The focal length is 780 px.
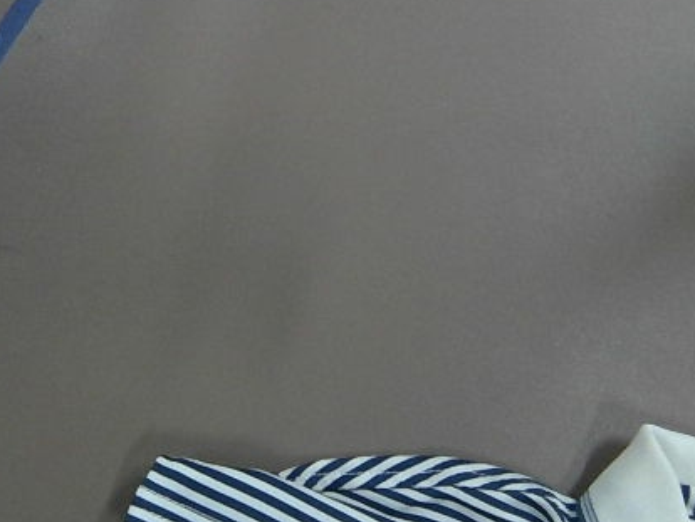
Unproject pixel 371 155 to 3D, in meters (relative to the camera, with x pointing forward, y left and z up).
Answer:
(0.337, -0.010, 0.046)

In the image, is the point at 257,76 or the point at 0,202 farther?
the point at 257,76

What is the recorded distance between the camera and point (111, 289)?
0.293 metres

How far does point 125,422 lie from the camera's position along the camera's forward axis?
0.278m

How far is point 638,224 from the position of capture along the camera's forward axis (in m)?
0.353

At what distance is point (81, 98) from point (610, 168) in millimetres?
233

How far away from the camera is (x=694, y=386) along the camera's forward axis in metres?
0.332

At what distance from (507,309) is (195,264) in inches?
5.03

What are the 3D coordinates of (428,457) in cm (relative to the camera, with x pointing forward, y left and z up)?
(29.8, -3.0, -7.3)

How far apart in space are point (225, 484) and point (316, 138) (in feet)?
0.482

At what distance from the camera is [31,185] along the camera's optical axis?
29.9cm

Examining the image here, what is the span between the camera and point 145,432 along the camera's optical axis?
0.916ft

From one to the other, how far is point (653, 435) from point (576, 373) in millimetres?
36

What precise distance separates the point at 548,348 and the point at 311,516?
4.64 inches

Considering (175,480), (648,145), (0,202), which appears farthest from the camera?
(648,145)

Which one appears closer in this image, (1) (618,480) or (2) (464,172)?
(1) (618,480)

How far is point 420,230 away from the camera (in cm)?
32.9

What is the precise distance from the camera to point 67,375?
0.279 meters

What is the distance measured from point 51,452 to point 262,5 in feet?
0.694

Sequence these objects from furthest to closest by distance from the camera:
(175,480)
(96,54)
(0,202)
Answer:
(96,54) → (0,202) → (175,480)

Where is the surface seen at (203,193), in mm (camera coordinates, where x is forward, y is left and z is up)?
(314, 58, 27)

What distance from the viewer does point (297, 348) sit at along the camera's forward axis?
0.301 meters

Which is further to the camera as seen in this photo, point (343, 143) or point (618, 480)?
point (343, 143)
